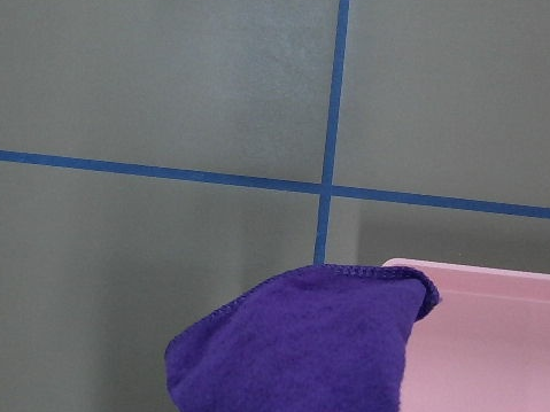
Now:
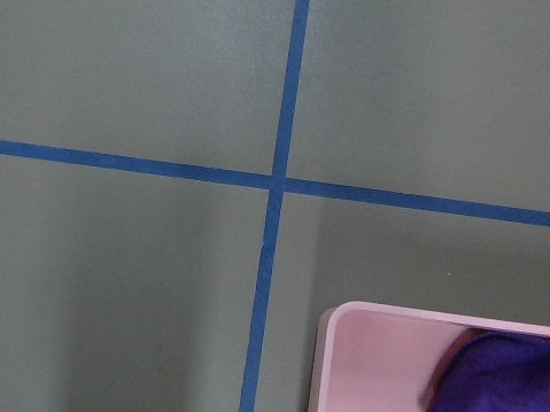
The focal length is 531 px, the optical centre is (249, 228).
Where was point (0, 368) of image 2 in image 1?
[118, 335]
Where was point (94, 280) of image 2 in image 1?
[189, 266]
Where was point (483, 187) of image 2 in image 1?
[482, 189]
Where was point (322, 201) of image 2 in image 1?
[360, 202]
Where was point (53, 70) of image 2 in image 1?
[154, 110]
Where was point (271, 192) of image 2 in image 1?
[321, 196]
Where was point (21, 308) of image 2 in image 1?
[133, 288]
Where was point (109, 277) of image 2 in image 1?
[200, 263]
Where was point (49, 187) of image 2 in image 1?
[153, 197]
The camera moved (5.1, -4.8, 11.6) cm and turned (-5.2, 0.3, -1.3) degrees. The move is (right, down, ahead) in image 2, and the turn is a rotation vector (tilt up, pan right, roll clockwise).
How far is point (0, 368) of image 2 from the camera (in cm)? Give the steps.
Same point in image 1: (118, 335)
Lens distortion: small
Without the rotation = (118, 335) rotated by (5.2, -0.3, 1.3) degrees = (115, 283)
Shift in x = 115 - 0 = 115 px
Pixels from centre = 115 - 249 = -134 px
Depth = (focal length * move right - pixels from centre * move ahead) / shift = (531 * 5.1 - (-134) * 11.6) / 115 = (2708.1 - (-1554.4)) / 115 = 4262.5 / 115 = 37.1 cm
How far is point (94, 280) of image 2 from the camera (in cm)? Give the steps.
Same point in image 1: (189, 266)
Lens distortion: small
Without the rotation = (189, 266) rotated by (5.2, -0.3, 1.3) degrees = (186, 216)
Shift in x = 186 - 94 = 92 px
Pixels from centre = 186 - 249 = -63 px
Depth = (focal length * move right - pixels from centre * move ahead) / shift = (531 * 5.1 - (-63) * 11.6) / 92 = (2708.1 - (-730.8)) / 92 = 3438.9 / 92 = 37.4 cm
